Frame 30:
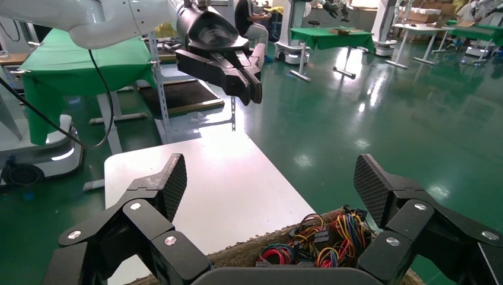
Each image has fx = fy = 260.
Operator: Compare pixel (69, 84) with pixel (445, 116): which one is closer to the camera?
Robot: pixel (69, 84)
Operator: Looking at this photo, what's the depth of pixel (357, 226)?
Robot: 0.37 m
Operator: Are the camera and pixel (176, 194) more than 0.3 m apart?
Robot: no
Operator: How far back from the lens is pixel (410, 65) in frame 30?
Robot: 3.80 m
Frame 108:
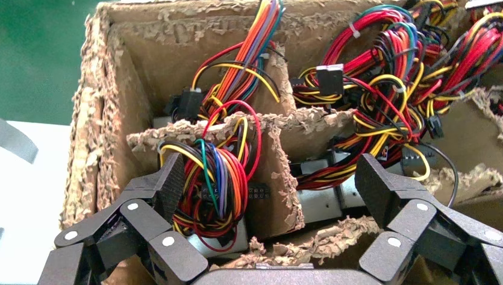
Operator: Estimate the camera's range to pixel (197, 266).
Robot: 0.07 m
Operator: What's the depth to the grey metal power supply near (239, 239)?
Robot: 0.24 m
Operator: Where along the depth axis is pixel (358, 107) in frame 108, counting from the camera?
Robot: 0.20 m
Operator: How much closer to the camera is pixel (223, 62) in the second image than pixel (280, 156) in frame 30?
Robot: 1.83 m
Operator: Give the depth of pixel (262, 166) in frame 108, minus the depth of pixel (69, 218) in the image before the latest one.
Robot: -1.29 m
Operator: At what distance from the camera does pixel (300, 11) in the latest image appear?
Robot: 0.22 m
